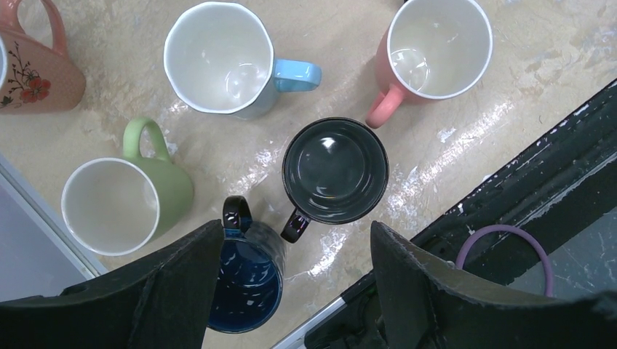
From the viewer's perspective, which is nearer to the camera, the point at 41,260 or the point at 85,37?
the point at 85,37

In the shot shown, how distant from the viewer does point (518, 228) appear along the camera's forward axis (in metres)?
0.346

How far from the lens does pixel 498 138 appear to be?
0.345m

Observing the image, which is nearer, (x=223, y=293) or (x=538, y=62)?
(x=223, y=293)

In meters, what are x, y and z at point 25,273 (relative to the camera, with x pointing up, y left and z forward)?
(-0.109, 0.326, 0.350)

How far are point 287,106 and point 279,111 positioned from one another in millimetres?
10

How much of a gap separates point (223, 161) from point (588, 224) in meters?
0.413

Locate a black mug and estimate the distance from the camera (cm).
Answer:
(335, 171), 34.0 cm

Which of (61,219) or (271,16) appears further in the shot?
(61,219)

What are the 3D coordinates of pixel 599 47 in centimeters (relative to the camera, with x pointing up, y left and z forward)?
(14.0, -31.0, 33.5)

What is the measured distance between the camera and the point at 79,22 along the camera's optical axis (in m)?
0.337

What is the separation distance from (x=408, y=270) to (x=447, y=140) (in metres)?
0.290

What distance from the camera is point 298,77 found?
24.3 centimetres

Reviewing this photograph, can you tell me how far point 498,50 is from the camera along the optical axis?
0.336m

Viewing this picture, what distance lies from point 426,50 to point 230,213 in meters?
0.256

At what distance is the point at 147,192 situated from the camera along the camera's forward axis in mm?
351

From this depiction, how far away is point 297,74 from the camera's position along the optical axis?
0.795 ft

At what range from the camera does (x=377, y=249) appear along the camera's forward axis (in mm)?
133
